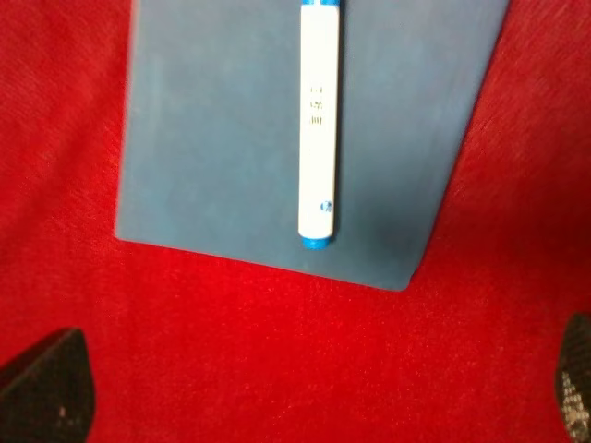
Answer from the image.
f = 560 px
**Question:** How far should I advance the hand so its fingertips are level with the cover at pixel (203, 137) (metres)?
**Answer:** about 0.153 metres

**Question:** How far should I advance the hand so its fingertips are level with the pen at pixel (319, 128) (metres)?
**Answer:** about 0.141 metres

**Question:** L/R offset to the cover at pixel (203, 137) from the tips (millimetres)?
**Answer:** 48 millimetres left

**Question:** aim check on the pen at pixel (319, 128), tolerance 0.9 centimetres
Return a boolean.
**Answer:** false

